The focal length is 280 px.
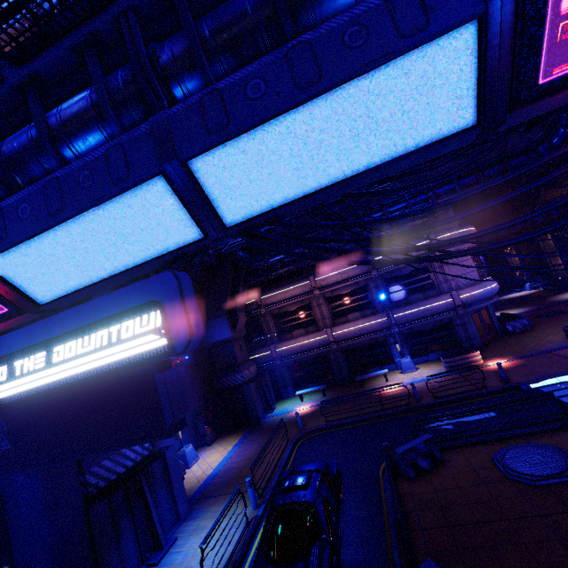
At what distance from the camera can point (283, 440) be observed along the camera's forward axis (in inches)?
597

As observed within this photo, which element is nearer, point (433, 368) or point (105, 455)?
point (105, 455)

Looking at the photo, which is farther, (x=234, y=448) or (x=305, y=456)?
(x=234, y=448)

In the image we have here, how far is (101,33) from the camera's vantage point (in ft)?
16.9

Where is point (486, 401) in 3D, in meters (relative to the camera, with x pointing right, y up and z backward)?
(9.80, -5.68, -13.72)

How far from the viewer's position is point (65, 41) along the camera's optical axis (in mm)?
5195

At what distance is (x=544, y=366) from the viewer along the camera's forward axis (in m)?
15.1

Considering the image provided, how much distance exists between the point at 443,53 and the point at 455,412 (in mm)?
11238

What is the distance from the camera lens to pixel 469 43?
3.89m

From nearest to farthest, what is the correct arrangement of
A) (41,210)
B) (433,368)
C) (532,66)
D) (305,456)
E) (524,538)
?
(532,66) → (41,210) → (524,538) → (305,456) → (433,368)

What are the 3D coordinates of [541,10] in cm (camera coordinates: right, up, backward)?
(336, 356, -370)

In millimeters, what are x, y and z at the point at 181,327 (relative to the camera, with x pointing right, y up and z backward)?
(-1060, -454, -2936)

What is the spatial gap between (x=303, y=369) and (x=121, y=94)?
75.6 feet

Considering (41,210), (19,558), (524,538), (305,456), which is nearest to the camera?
(41,210)

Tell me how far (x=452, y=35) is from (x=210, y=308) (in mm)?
20906

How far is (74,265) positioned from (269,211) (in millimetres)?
4344

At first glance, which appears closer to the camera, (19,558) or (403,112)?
(403,112)

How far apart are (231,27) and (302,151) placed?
2354mm

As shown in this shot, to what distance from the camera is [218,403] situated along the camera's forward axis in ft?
70.3

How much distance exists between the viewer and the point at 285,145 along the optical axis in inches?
183

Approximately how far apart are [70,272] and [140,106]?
12.1 ft

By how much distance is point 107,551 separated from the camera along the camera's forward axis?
333 inches

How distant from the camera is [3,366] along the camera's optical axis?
3.61 meters
